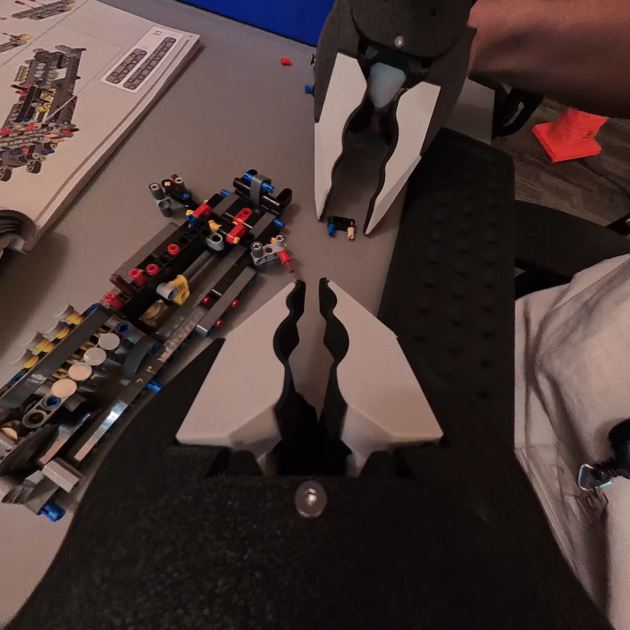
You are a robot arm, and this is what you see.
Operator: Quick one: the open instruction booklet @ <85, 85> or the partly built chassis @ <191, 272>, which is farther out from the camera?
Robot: the open instruction booklet
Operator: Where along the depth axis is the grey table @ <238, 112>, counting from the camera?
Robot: approx. 24.7 centimetres
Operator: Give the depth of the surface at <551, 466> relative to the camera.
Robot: approx. 15.7 centimetres
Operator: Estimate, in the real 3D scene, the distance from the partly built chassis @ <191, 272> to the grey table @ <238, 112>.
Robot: approx. 18.0 centimetres
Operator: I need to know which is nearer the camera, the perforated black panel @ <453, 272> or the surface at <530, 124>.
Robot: the perforated black panel @ <453, 272>
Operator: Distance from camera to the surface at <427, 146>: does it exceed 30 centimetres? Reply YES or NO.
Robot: NO
